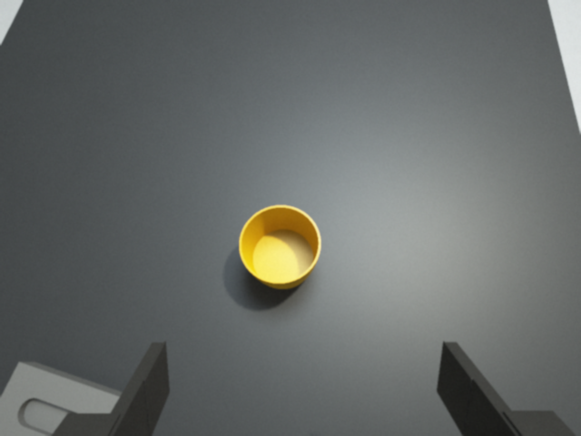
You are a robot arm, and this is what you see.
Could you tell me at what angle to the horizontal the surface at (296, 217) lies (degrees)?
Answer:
86
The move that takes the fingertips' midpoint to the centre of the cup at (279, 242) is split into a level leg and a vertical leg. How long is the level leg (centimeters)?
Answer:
8
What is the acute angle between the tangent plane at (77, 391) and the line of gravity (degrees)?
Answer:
90
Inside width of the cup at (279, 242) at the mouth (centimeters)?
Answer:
5
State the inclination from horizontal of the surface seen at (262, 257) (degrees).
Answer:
0
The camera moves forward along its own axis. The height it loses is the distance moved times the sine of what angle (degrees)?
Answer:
68
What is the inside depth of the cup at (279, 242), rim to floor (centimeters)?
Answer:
4
